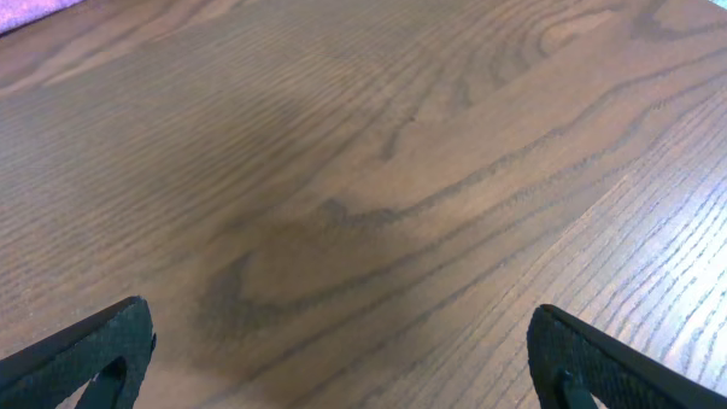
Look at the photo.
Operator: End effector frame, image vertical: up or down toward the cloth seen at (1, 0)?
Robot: up
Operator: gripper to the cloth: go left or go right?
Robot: left
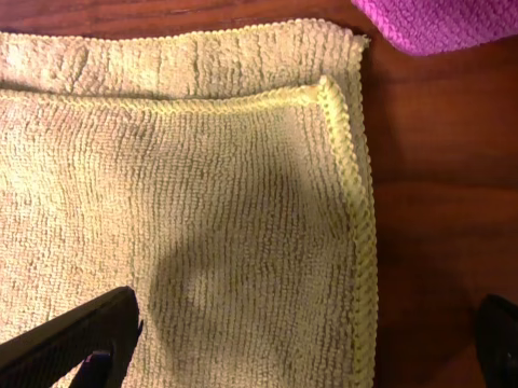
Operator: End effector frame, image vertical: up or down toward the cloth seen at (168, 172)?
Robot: up
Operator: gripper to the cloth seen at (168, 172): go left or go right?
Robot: left
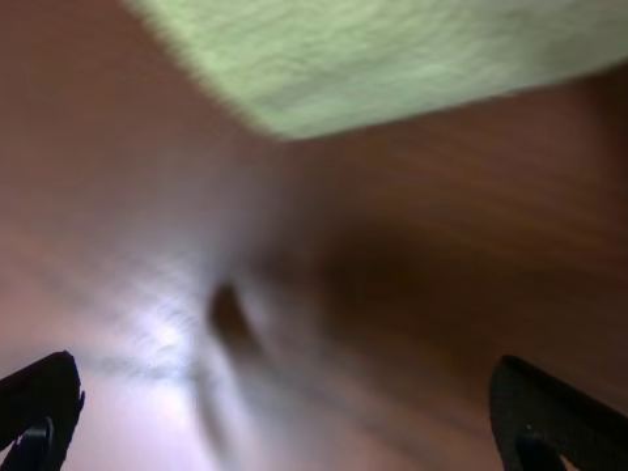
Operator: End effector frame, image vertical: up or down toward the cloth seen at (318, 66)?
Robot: up
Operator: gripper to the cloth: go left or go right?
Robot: right
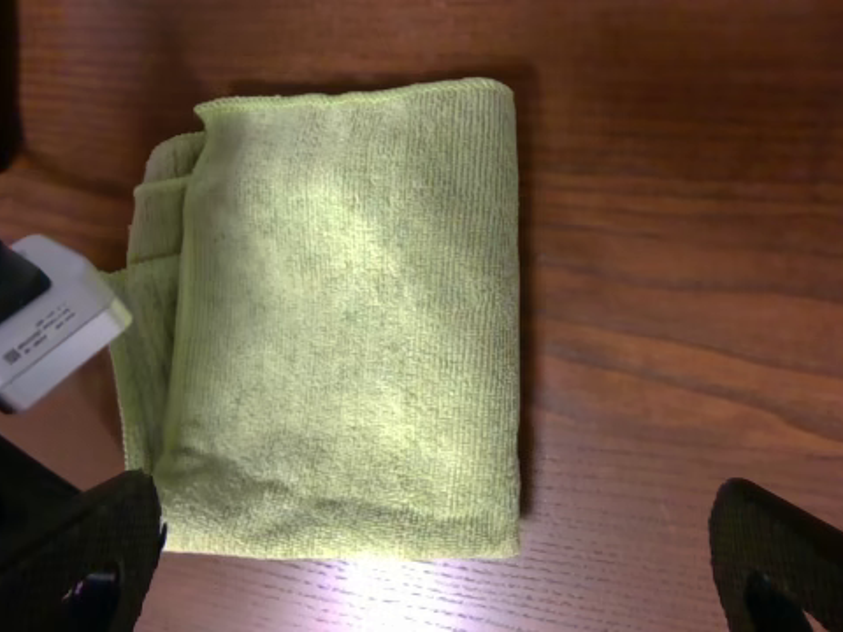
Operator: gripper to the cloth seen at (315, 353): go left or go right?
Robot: left
